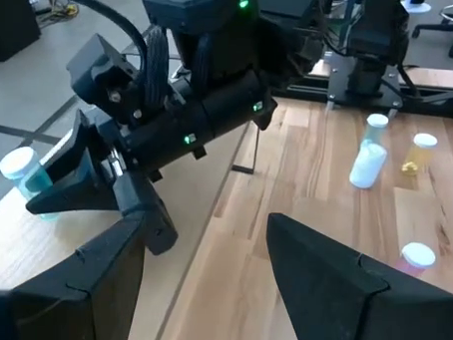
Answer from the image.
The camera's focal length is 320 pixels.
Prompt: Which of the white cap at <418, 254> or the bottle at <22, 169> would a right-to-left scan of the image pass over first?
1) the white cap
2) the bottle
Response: 1

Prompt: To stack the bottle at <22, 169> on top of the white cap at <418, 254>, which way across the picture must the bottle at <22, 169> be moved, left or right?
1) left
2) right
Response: 2

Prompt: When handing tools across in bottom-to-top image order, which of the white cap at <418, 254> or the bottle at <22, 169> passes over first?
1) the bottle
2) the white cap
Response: 2

